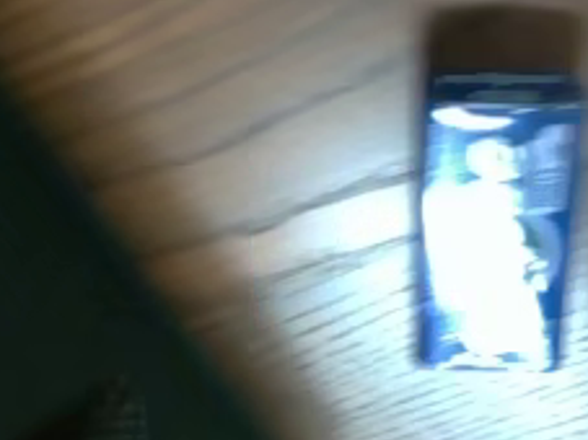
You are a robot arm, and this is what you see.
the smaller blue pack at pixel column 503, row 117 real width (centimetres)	3.6
